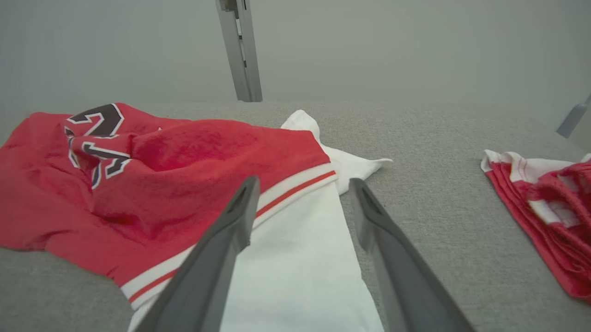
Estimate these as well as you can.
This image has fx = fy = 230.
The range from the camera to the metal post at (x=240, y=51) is 584mm.
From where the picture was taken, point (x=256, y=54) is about 585mm away.
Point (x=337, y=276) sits 143mm from the camera.
